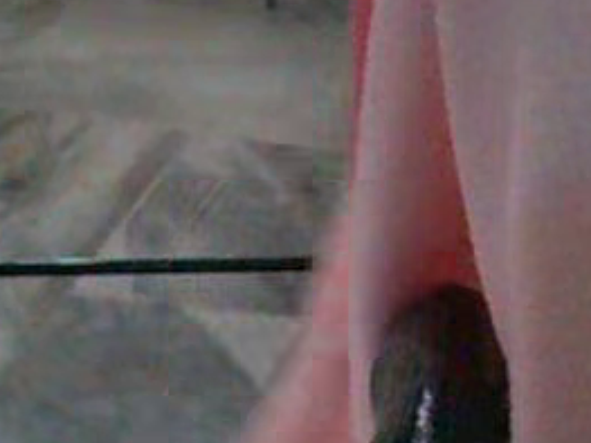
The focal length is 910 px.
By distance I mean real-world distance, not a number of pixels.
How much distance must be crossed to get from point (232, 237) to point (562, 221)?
1.05 meters

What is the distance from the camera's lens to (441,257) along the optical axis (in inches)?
3.44

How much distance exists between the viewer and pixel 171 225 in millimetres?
1113

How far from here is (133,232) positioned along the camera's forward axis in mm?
1105

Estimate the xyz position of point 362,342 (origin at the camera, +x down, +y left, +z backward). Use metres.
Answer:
(0.012, -0.007, -0.094)

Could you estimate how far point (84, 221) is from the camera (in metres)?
1.12

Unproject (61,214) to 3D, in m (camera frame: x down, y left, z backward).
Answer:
(-0.006, 0.266, -1.126)

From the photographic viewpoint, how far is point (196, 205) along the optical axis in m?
1.14

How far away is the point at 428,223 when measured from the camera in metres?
0.09

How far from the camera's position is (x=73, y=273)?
1037 mm

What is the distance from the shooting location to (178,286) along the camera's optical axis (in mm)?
1039

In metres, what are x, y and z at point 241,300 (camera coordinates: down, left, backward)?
(0.087, 0.057, -1.026)

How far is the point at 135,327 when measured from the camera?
99.4 cm
